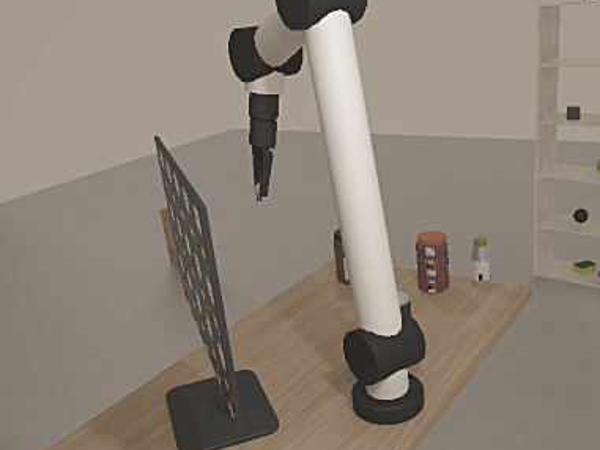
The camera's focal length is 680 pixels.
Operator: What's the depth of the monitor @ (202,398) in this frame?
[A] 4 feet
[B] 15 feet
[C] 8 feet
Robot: A
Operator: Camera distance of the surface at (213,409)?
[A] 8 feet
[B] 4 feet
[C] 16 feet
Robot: B
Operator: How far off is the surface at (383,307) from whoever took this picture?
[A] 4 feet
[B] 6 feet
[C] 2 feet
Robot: A
